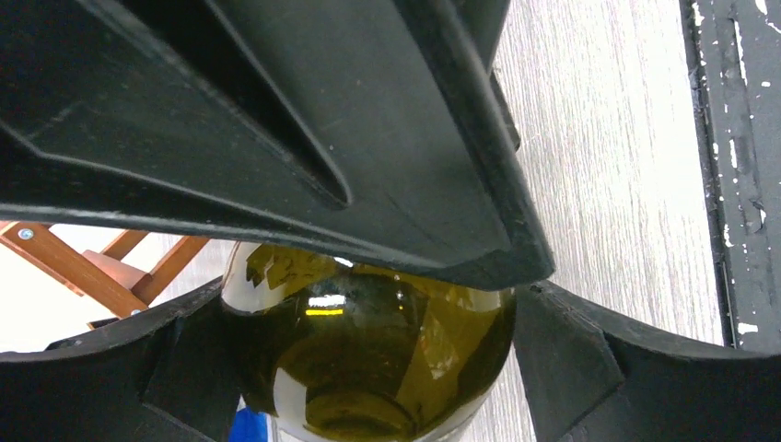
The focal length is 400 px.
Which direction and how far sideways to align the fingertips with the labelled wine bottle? left 0.2 cm
